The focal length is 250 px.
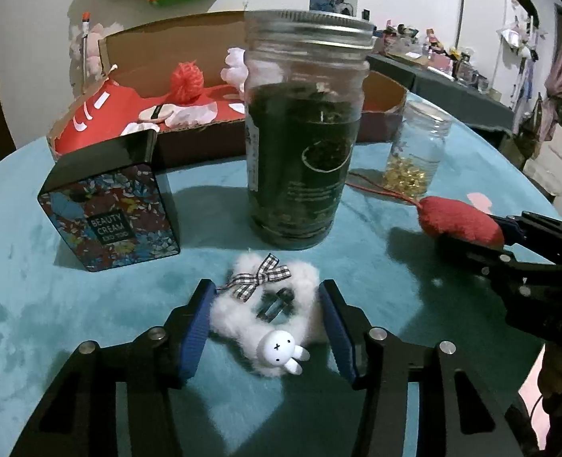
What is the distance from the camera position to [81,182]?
0.08 meters

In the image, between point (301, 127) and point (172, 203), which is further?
point (172, 203)

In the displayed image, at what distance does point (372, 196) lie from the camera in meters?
0.19

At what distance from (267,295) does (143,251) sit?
3.00 inches

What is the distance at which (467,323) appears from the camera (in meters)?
0.11

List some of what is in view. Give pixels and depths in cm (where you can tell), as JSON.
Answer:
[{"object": "teal tablecloth", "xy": [48, 327]}, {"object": "white fluffy scrunchie", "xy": [260, 315], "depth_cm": 10.3}, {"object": "patterned tin", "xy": [116, 215], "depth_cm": 10.3}]

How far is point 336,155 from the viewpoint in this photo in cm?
10.5

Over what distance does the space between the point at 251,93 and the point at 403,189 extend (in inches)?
5.74

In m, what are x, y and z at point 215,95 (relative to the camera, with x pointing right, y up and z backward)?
(-0.097, 0.202, -0.327)

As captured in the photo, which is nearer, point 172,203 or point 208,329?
point 208,329

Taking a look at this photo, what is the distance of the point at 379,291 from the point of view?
13.0 centimetres

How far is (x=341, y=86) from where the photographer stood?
82mm

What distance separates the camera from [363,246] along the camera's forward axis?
0.500 ft

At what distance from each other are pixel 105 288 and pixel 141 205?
6.0cm

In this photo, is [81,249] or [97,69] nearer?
[81,249]

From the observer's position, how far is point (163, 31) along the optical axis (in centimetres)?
26.0

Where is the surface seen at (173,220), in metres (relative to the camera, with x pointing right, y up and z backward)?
(-0.063, 0.004, -0.136)

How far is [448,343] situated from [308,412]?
0.06m
